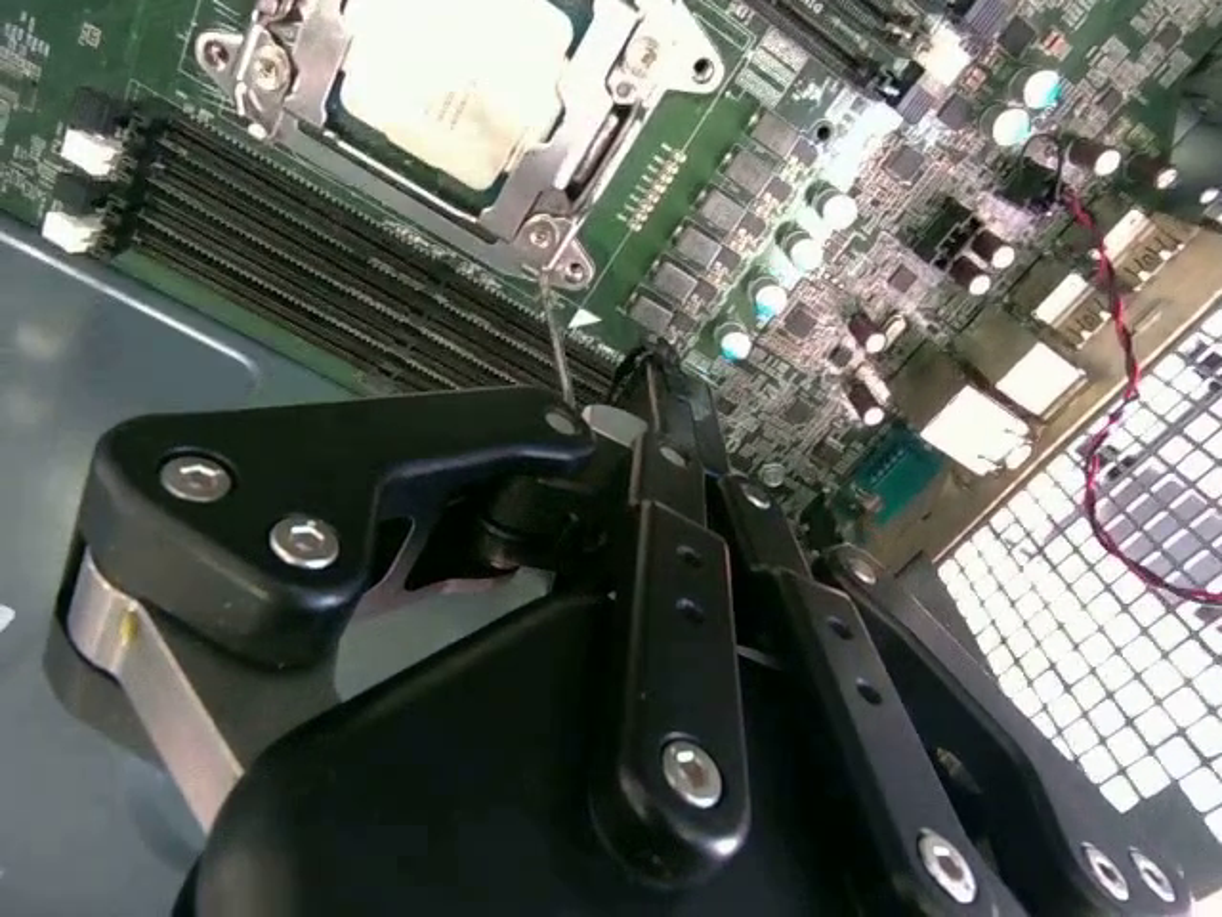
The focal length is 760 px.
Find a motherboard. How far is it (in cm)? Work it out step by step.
Position in the image: (804, 191)
Edges: (109, 262), (1167, 262)
Size in pixels = 1167 − 109 = 1058 px
Actual size ≈ 26.2 cm
Depth = focal length × actual size ÷ size in pixels = 760 × 26.2 ÷ 1058 = 18.8 cm
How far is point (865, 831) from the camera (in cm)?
6.8
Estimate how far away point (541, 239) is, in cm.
18.7
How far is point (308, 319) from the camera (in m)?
0.20
